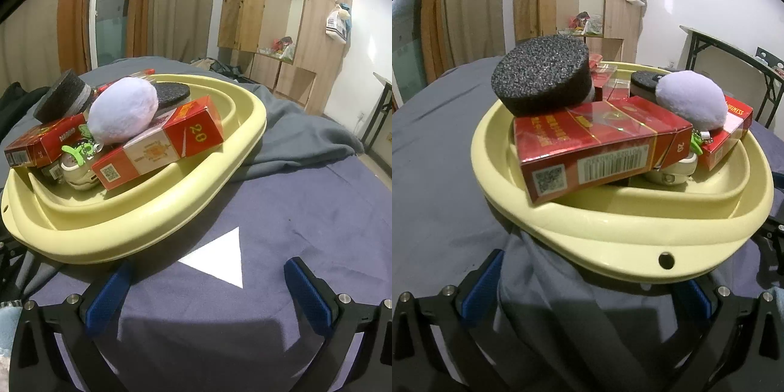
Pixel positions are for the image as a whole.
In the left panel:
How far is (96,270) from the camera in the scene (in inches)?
4.27

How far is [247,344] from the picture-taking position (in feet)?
0.266

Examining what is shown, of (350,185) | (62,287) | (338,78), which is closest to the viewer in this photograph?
(62,287)

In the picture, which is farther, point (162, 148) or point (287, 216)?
point (287, 216)

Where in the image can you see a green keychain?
(76, 149)

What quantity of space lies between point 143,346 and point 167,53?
2097 mm

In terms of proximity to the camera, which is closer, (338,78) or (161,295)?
(161,295)

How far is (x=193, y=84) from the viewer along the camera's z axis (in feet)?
0.754

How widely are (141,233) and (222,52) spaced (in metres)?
2.479

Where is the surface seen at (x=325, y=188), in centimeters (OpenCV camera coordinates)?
(13.5, -0.9, 16.0)

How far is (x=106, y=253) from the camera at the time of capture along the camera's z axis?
83mm

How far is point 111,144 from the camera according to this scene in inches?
4.79

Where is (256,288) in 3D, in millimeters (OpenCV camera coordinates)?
(39, 60, 106)

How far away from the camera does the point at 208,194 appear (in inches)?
4.37

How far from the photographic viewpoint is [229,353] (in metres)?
0.078

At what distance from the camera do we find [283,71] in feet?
4.268

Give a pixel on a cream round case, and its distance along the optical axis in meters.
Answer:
(76, 175), 0.123 meters

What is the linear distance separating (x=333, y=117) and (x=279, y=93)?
0.646 meters

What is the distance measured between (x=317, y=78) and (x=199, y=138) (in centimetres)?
173.7
